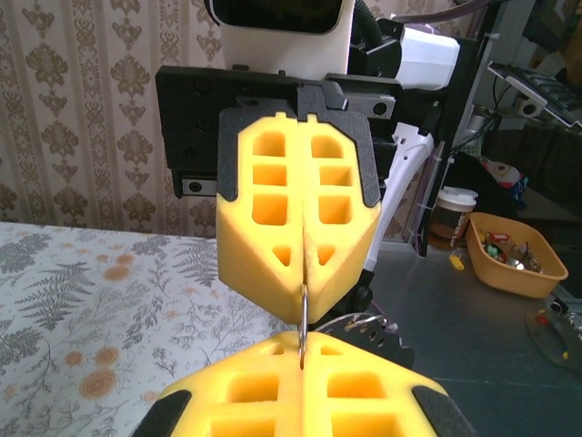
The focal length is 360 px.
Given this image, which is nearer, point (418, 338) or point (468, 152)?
point (418, 338)

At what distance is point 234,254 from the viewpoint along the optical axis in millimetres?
103

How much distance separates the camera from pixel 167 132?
14.0 cm

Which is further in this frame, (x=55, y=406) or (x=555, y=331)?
(x=555, y=331)

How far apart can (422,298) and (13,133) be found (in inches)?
33.11

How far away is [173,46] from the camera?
24.36 inches

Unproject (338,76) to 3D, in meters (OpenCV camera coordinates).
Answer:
(0.019, -0.059, 0.147)

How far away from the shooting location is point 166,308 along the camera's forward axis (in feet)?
1.808

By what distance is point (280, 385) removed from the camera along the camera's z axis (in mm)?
66

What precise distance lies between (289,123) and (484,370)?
1.849 ft

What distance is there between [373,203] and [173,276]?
571mm

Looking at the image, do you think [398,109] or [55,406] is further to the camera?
[55,406]

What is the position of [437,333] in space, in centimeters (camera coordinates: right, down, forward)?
(23.9, 19.1, 58.6)

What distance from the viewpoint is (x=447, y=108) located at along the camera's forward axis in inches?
17.29

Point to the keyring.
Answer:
[304, 320]

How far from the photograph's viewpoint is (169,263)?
2.133ft

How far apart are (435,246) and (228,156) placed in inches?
31.37

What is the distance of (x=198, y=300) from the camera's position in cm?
57.5
